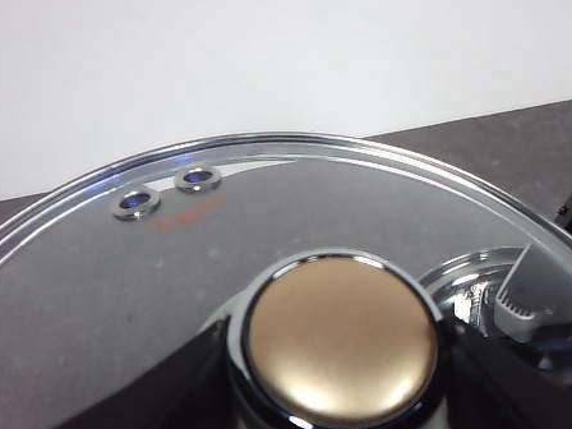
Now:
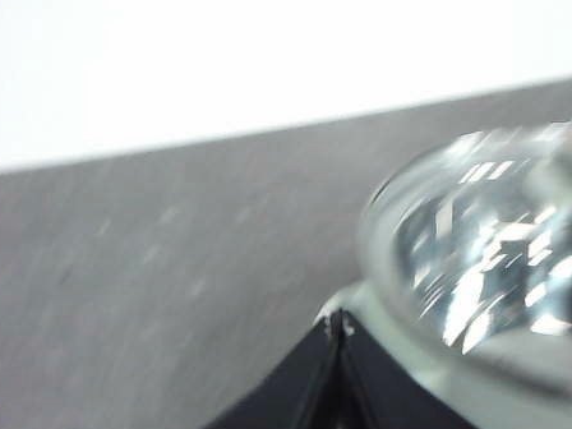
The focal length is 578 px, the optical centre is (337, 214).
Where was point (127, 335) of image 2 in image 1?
hidden
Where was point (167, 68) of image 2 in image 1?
[213, 111]
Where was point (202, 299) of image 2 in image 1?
hidden
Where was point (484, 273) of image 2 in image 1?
hidden
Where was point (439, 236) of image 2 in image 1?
hidden
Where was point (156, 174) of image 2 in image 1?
hidden
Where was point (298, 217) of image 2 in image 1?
hidden
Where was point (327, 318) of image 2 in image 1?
on the gripper
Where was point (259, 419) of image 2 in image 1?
on the gripper
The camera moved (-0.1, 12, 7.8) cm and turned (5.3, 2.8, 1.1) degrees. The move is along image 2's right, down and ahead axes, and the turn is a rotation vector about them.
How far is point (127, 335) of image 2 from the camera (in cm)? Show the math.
In image 1: hidden, so can't triangulate
Depth by eye ≈ 45.2 cm
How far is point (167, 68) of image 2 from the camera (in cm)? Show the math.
In image 1: (213, 111)
Lens distortion: small
Corrected for the turn = (213, 111) rotated by (-5.3, -2.8, -1.1) degrees = (183, 167)
Disparity in y = 167 - 68 = 99 px
Pixels from centre = 167 - 214 = -47 px
Depth = (focal length × move down - pixels from centre × move ahead) / disparity = (578 × 12 - (-47) × 7.8) / 99 = (6936 - (-366.6)) / 99 = 7302.6 / 99 = 73.8 cm
